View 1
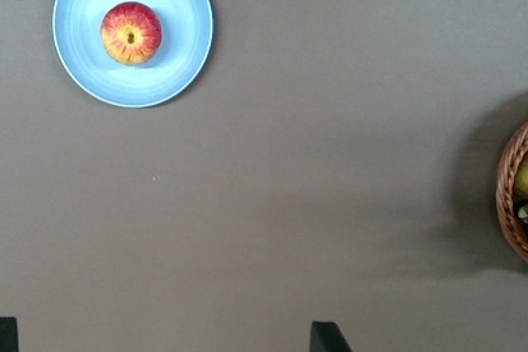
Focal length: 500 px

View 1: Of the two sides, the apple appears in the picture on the left.
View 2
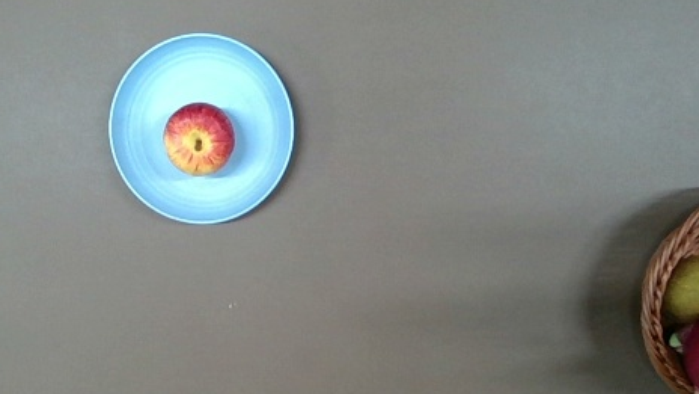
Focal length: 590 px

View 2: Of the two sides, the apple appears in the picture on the left.
